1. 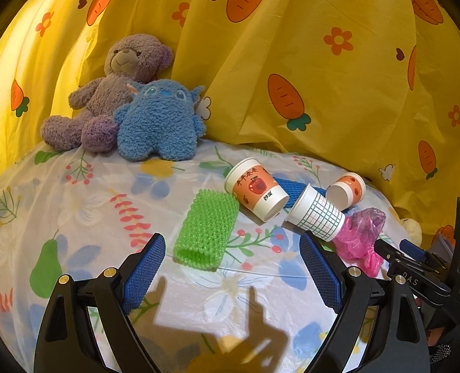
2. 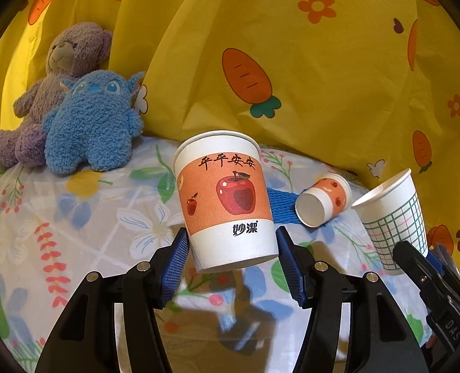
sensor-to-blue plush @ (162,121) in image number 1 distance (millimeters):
321
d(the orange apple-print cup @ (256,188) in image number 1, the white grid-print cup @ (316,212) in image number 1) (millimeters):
93
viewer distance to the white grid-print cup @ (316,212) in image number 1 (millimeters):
235
